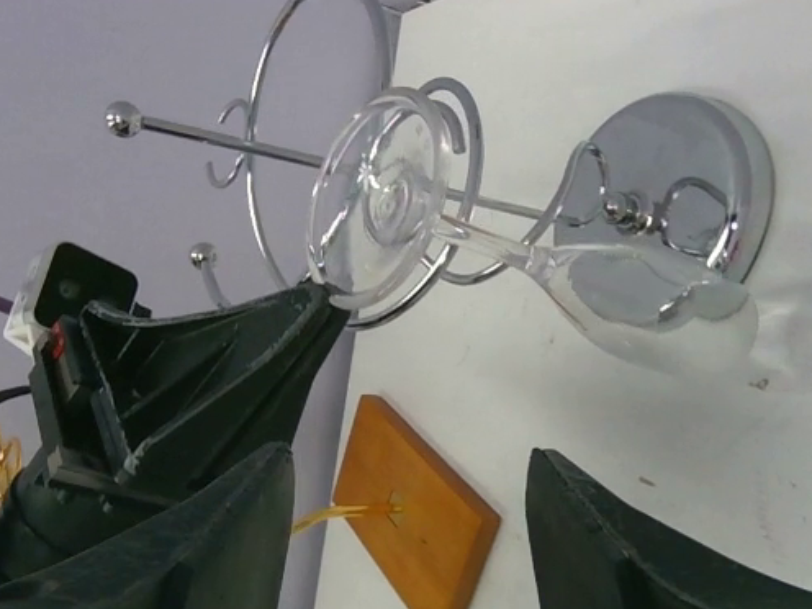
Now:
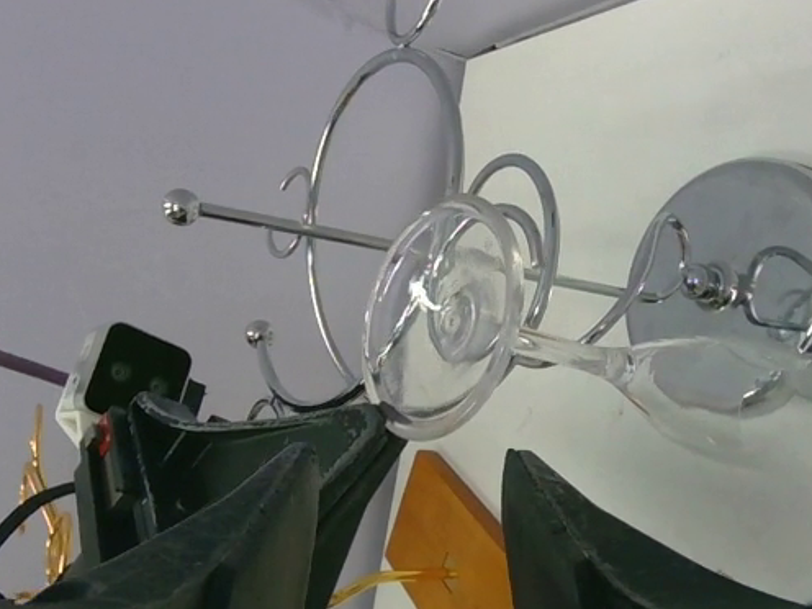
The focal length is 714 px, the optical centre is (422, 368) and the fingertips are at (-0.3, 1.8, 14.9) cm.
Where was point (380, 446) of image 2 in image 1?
[325, 317]
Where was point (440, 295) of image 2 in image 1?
[377, 180]
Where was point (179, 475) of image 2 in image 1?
[134, 371]
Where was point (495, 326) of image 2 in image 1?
[426, 206]
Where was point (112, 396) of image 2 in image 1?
[61, 310]
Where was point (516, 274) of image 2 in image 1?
[444, 152]
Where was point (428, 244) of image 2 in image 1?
[365, 137]
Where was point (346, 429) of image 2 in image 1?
[292, 305]
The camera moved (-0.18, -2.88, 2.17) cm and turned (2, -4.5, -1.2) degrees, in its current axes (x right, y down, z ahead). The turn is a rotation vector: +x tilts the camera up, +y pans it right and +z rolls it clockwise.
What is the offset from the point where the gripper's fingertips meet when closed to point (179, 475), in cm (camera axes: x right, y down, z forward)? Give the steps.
Same point in image 1: (134, 371)
Lens distortion: small
Corrected for the turn = (134, 371) rotated by (-2, 4.5, 1.2) degrees = (197, 390)
Shift in y = 390 - 475 = -85 px
Pixels from centre = 390 - 368 = 22 px
Depth = (focal length * move down - pixels from centre * move ahead) / shift = (714 * (-2.88) - 22 * 2.17) / (-85) = (-2056.32 - 47.74) / (-85) = -2104.06 / (-85) = 24.8 cm
Right of the camera = (x - centre x) * depth / focal length = (179 - 422) * 24.8 / 714 = -8.4 cm
Down from the camera = (y - centre y) * depth / focal length = (475 - 368) * 24.8 / 714 = 3.7 cm
From the fingertips = (right, down, depth) - fingertips = (-8.4, 3.7, 24.8) - (-0.3, 1.8, 14.9) = (-8.1, 1.9, 9.9) cm
Is that point where the fingertips would close? no
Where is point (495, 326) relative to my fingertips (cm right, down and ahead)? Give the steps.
Same point in image 1: (426, 206)
Lens distortion: small
Corrected for the turn = (426, 206) rotated by (-2, 4.5, 1.2) degrees = (485, 232)
Shift in y = 232 - 326 = -94 px
Pixels from centre = 232 - 368 = -136 px
Depth = (focal length * move down - pixels from centre * move ahead) / shift = (714 * (-2.88) - (-136) * 2.17) / (-94) = (-2056.32 - (-295.12)) / (-94) = -1761.2 / (-94) = 18.7 cm
Right of the camera = (x - centre x) * depth / focal length = (495 - 422) * 18.7 / 714 = 1.9 cm
Down from the camera = (y - centre y) * depth / focal length = (326 - 368) * 18.7 / 714 = -1.1 cm
From the fingertips = (right, down, depth) - fingertips = (1.9, -1.1, 18.7) - (-0.3, 1.8, 14.9) = (2.2, -2.9, 3.8) cm
Is that point where the fingertips would close? no
